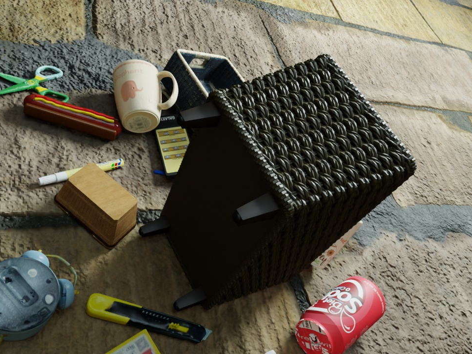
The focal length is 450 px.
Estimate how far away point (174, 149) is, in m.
0.764
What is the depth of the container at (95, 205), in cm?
63.4
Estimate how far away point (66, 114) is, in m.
0.701
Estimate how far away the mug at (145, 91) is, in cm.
76.6
